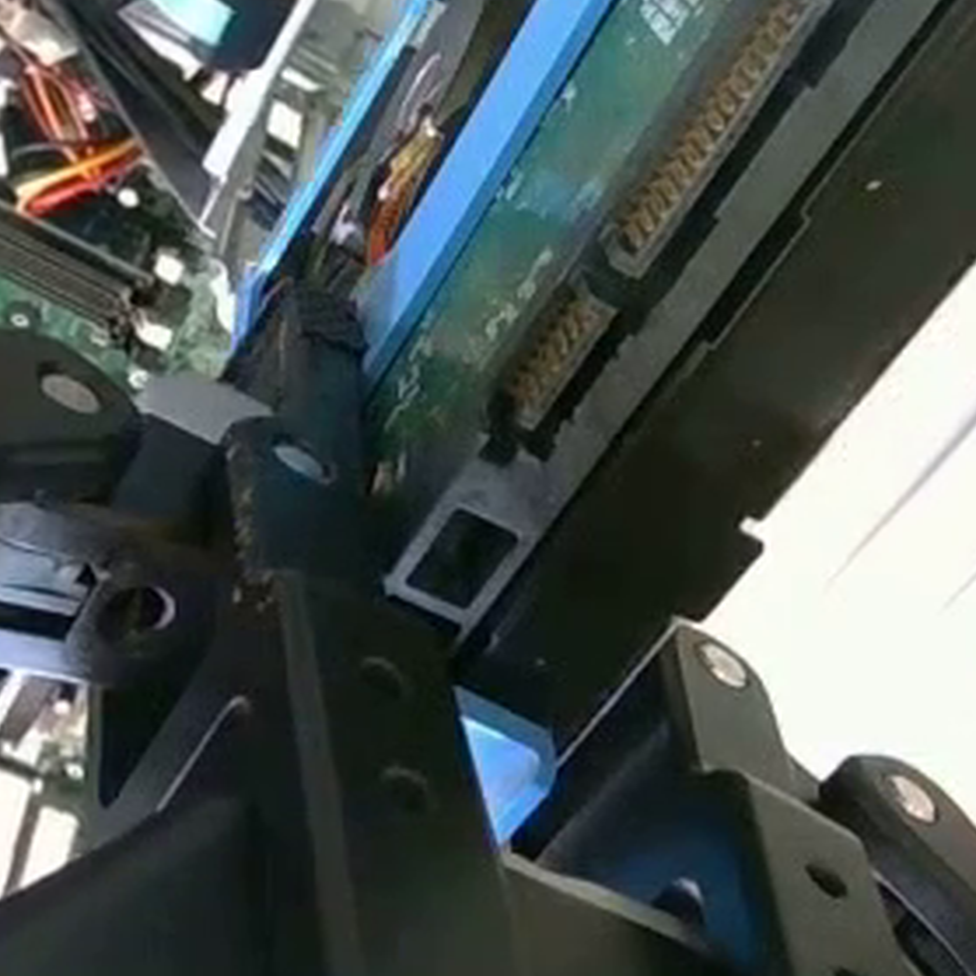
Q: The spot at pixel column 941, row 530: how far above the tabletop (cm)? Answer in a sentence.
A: Relative to the tabletop, the height of the spot at pixel column 941, row 530 is 0.0 centimetres.
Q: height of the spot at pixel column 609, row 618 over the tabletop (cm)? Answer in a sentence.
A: Relative to the tabletop, the height of the spot at pixel column 609, row 618 is 29.2 centimetres.
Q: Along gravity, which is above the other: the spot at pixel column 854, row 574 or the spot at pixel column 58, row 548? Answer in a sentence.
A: Of the spot at pixel column 854, row 574 and the spot at pixel column 58, row 548, the spot at pixel column 58, row 548 is higher.
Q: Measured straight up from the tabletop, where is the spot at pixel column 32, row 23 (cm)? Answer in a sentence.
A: Relative to the tabletop, the height of the spot at pixel column 32, row 23 is 6.2 centimetres.
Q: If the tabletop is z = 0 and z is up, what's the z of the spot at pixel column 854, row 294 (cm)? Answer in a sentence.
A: The spot at pixel column 854, row 294 is 29.4 centimetres above the tabletop.
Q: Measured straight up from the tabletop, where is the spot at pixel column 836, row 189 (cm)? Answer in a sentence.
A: Relative to the tabletop, the height of the spot at pixel column 836, row 189 is 29.4 centimetres.
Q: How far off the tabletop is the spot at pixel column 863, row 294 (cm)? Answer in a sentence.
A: Relative to the tabletop, the height of the spot at pixel column 863, row 294 is 29.4 centimetres.
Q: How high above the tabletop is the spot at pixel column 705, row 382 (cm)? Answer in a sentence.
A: Relative to the tabletop, the height of the spot at pixel column 705, row 382 is 29.3 centimetres.
